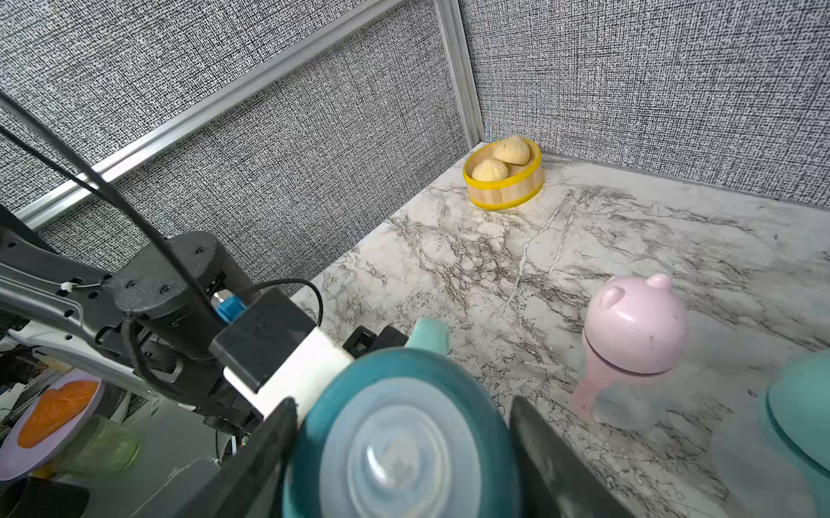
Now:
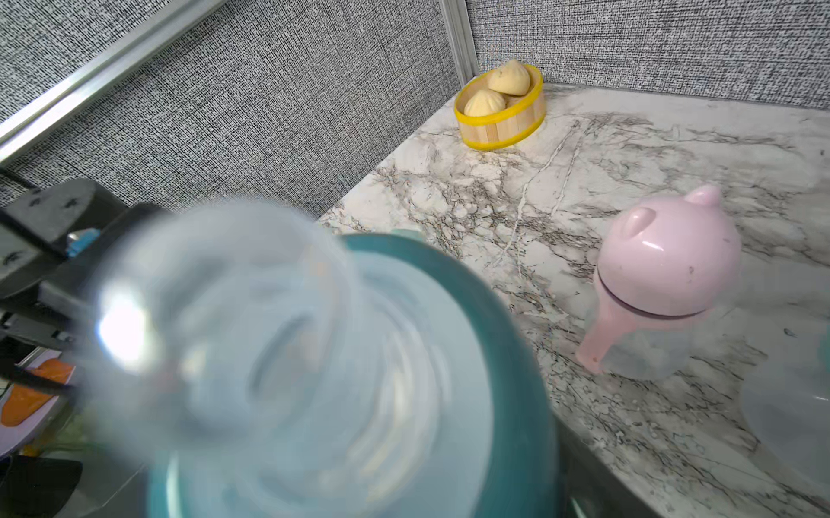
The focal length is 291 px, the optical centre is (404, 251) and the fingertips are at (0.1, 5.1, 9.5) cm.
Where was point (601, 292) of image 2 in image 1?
[587, 349]
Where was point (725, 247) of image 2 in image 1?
[675, 323]
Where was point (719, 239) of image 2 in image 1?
[670, 316]
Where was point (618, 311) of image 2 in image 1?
[602, 368]
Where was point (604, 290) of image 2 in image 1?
[590, 349]
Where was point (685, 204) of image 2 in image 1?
[646, 286]
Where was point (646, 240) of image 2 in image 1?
[619, 311]
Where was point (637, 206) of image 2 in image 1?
[612, 283]
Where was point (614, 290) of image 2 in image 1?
[598, 350]
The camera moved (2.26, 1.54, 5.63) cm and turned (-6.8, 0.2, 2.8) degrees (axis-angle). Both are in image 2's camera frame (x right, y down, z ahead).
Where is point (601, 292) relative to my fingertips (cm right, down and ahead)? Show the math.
In image 1: (587, 349)
Lens distortion: small
Corrected for the turn = (587, 349) rotated by (6.8, -0.2, -2.8) degrees = (584, 303)
Disparity in x = 584 − 601 = -17 px
Pixels from centre = 584 − 404 = 180 px
Depth = (focal length × move right − pixels from centre × move ahead) / disparity = (291 × 2.26 − 180 × 5.63) / (-17) = (657.66 − 1013.4) / (-17) = -355.74 / (-17) = 20.9 cm
Right of the camera ≈ 14.2 cm
Down from the camera ≈ 2.7 cm
Offset = (right, down, depth) − fingertips = (14.2, 2.7, 20.9) − (0.1, 5.1, 9.5) = (14.1, -2.4, 11.4) cm
Between the fingers? no
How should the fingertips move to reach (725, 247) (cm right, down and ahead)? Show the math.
In image 1: (675, 323)
Lens distortion: small
Corrected for the turn = (675, 323) rotated by (6.8, -0.2, -2.8) degrees = (670, 274)
Disparity in x = 670 − 725 = -55 px
Pixels from centre = 670 − 404 = 266 px
Depth = (focal length × move right − pixels from centre × move ahead) / disparity = (291 × 2.26 − 266 × 5.63) / (-55) = (657.66 − 1497.58) / (-55) = -839.92 / (-55) = 15.3 cm
Right of the camera = (x − centre x) × depth / focal length = (725 − 404) × 15.3 / 291 = 16.9 cm
Down from the camera = (y − centre y) × depth / focal length = (247 − 251) × 15.3 / 291 = -0.2 cm
Offset = (right, down, depth) − fingertips = (16.9, -0.2, 15.3) − (0.1, 5.1, 9.5) = (16.8, -5.3, 5.8) cm
Between the fingers? no
